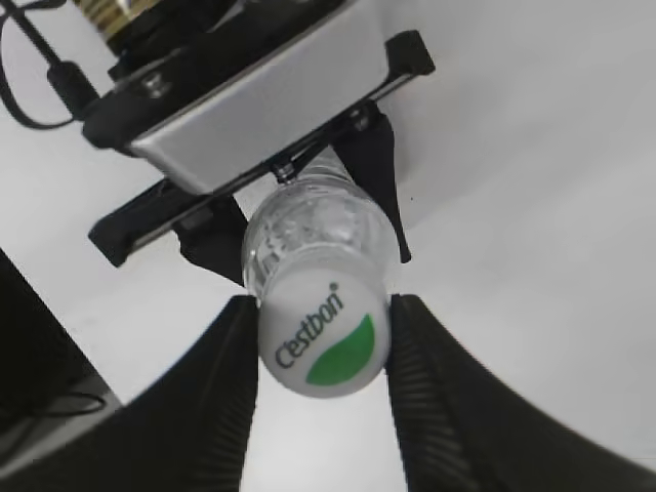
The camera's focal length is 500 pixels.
Q: I want to know how far the bottle located at (331, 287) is from the white cap located at (324, 317). Use mm.
A: 7 mm
Q: the white cap located at (324, 317), width
Use mm.
A: 29 mm
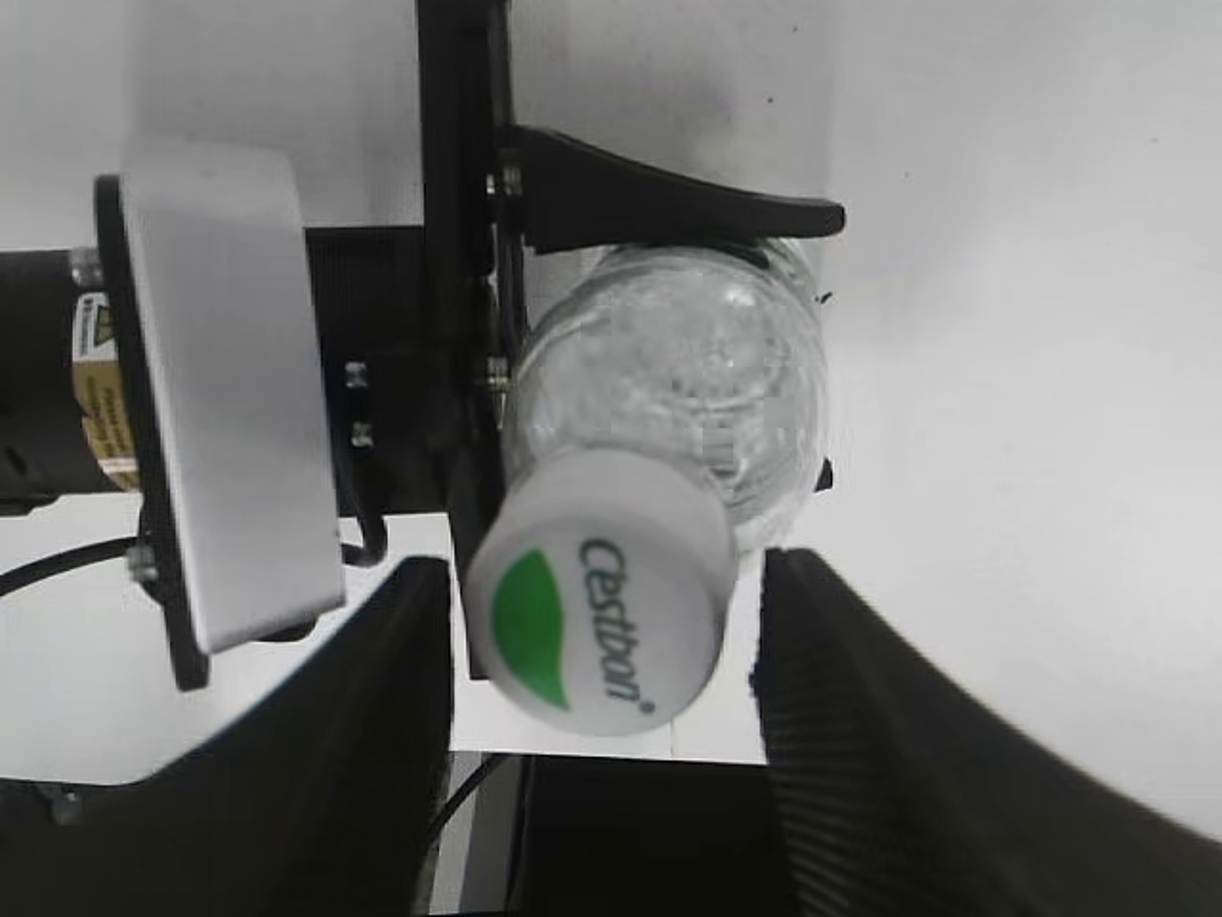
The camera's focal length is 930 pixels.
Q: I want to know how far the bottle located at (663, 411) is from the white cap located at (604, 572).
(a) 26 mm
(b) 56 mm
A: (b) 56 mm
Q: the bottle located at (663, 411), width
(a) 55 mm
(b) 32 mm
(c) 92 mm
(d) 156 mm
A: (a) 55 mm
